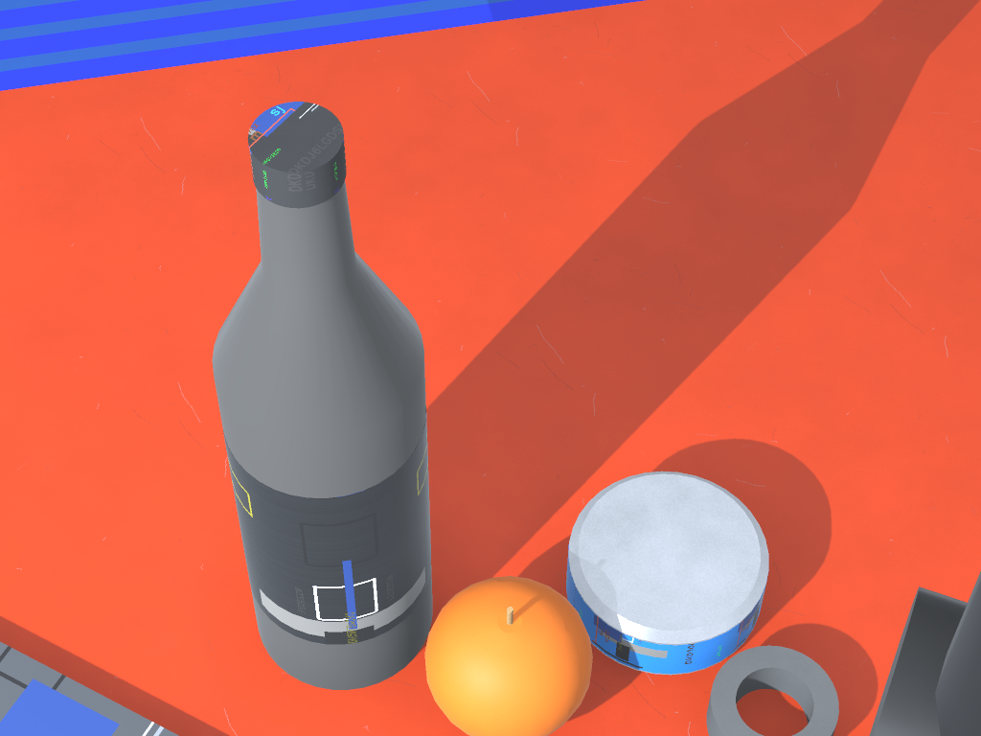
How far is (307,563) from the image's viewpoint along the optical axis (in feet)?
2.549

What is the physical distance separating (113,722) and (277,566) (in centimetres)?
11.2

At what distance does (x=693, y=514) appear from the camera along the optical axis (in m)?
0.871

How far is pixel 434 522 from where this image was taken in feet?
2.980

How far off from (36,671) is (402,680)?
153mm

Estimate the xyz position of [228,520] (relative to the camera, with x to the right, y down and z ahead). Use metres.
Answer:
(-0.117, 0.068, 0.908)

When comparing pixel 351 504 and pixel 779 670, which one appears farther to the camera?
pixel 779 670

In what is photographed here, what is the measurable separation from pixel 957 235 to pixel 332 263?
44.3 centimetres

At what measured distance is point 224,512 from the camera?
2.989ft

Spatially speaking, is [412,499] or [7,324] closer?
[412,499]

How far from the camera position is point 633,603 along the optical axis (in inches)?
33.26

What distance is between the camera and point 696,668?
2.817ft

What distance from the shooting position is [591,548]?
860mm

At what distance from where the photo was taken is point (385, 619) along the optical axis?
2.697 ft

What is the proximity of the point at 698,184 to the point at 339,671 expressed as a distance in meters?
0.330

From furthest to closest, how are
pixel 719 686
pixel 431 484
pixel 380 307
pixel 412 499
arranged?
pixel 431 484, pixel 719 686, pixel 412 499, pixel 380 307

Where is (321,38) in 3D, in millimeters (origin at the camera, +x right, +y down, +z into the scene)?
(-190, -371, 2295)
